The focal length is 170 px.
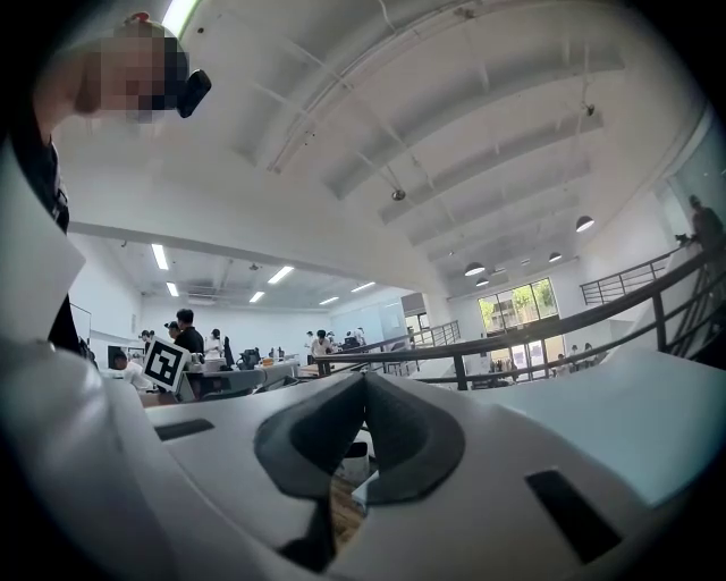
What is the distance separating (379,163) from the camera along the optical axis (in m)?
2.315

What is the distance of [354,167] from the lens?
8.122 feet

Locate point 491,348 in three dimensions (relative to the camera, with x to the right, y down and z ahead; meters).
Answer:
(0.768, 0.366, 0.862)

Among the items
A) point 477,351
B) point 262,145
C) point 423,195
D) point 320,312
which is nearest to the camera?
point 477,351

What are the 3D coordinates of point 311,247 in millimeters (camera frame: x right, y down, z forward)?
(-720, -547, 2217)

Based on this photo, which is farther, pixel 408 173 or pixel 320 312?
pixel 320 312

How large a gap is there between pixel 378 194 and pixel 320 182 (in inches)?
46.79

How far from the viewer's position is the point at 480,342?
91.7 centimetres

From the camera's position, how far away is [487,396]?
0.659 metres

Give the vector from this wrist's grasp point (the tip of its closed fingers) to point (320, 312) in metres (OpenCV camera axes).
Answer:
(-1.604, 0.831, 5.971)

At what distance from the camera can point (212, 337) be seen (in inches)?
116.24

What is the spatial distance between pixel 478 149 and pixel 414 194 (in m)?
1.549

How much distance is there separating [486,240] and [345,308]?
5187 millimetres

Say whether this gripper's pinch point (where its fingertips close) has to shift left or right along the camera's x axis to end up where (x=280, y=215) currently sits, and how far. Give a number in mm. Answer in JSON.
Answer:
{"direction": "left", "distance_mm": 1068}

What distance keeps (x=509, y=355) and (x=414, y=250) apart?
5.895m

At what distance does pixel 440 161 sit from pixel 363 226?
6.303 ft

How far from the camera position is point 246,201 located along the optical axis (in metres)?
1.640

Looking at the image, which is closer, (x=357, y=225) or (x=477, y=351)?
(x=477, y=351)

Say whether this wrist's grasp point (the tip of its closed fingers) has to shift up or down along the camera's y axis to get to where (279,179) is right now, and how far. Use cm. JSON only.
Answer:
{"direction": "up", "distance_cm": 160.7}

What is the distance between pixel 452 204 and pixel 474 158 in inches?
50.97

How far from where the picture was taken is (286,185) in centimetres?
212.9

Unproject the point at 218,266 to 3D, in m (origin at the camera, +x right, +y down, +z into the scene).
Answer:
(-3.891, -0.594, 3.711)

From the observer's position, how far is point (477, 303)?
6160 mm

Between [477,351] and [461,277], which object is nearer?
[477,351]

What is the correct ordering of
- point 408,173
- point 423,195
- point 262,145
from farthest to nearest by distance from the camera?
point 423,195 → point 408,173 → point 262,145

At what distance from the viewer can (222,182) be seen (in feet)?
4.699

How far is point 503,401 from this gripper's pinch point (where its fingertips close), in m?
0.907
